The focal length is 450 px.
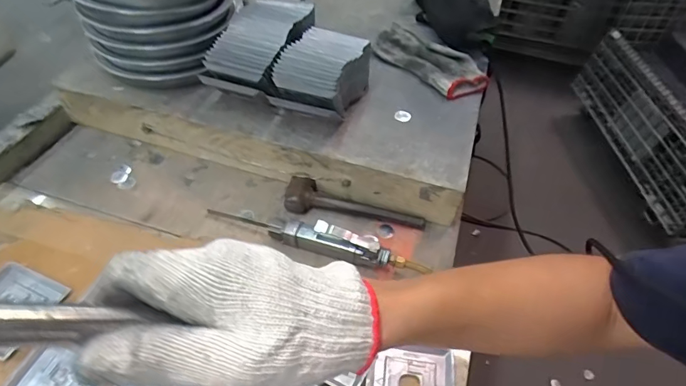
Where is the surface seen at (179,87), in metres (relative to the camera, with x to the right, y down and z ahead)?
(-0.243, -0.157, 0.665)

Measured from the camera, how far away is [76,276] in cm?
52.8

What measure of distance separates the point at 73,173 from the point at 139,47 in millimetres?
205

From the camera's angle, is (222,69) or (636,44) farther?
(636,44)

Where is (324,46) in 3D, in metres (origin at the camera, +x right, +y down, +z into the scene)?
(-0.025, -0.195, 0.595)

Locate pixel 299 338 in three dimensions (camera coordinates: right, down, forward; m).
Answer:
(-0.021, 0.070, 0.216)

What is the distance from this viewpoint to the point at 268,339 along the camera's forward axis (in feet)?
0.683

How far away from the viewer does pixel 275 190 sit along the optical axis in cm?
63.9

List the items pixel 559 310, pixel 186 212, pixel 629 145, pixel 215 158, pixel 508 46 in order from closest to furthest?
pixel 559 310
pixel 186 212
pixel 215 158
pixel 629 145
pixel 508 46

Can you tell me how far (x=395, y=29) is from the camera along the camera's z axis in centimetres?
77.1

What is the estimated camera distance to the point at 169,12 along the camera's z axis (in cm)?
60.1

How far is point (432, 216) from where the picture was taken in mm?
589

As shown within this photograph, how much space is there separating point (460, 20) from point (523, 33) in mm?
1271

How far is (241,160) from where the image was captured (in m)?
0.643

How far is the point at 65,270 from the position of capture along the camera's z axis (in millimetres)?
532

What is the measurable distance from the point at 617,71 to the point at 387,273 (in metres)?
1.350

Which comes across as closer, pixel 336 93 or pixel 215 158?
pixel 336 93

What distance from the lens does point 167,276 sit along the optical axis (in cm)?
21.2

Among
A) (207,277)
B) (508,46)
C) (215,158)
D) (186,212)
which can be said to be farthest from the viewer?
(508,46)

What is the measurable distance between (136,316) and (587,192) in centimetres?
169.1

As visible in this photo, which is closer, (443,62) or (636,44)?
(443,62)

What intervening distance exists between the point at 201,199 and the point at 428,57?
1.323 ft

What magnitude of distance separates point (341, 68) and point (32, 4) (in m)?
0.650
